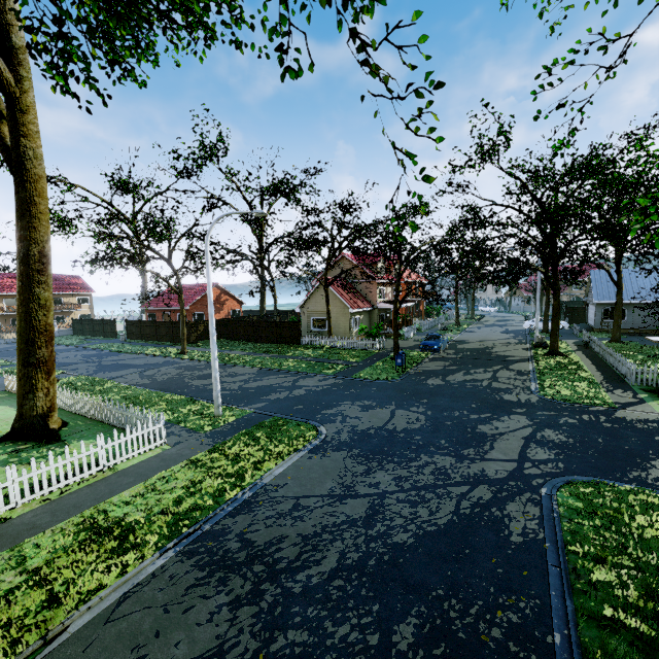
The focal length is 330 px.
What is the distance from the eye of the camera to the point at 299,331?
3173cm

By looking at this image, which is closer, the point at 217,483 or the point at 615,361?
the point at 217,483

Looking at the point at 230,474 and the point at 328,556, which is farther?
the point at 230,474

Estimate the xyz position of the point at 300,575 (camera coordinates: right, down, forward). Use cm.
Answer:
(-55, 459, 616)

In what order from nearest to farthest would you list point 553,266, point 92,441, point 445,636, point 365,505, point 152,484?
point 445,636 < point 365,505 < point 152,484 < point 92,441 < point 553,266

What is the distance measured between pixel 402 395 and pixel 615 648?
1196cm

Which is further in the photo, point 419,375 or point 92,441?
point 419,375

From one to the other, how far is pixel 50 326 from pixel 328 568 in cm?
1276

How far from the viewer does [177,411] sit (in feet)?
49.5

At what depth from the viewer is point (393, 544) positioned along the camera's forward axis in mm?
6840

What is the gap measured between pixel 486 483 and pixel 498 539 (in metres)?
2.11

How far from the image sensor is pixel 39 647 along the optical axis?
5.04 metres

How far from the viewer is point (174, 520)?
7734mm

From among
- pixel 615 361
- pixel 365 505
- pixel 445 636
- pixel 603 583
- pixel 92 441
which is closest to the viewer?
pixel 445 636

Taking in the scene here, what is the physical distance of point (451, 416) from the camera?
1362 cm

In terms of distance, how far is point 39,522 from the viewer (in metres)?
7.67

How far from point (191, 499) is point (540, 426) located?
39.8 feet

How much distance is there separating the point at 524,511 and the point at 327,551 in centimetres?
473

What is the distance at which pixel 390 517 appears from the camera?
7652mm

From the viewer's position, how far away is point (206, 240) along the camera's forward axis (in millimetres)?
13367

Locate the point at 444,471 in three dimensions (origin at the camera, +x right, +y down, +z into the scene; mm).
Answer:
(3324, 4099, 9539)

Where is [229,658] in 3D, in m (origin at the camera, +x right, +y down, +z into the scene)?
(-1.45, 4.77, 4.77)

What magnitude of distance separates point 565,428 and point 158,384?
2073 centimetres
